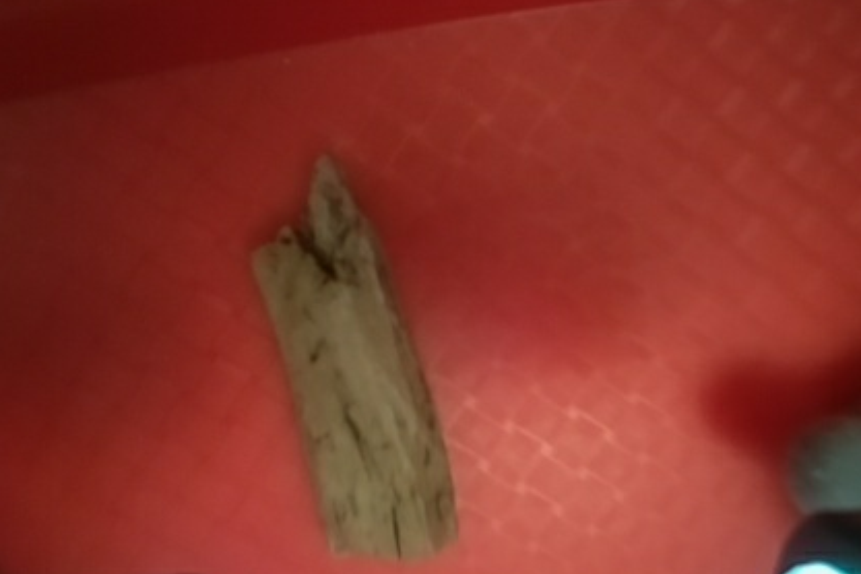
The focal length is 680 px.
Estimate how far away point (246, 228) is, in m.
0.107
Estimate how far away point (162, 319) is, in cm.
10.7
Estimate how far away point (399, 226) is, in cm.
11.2
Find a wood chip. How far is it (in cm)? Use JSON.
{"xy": [358, 389], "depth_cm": 10.2}
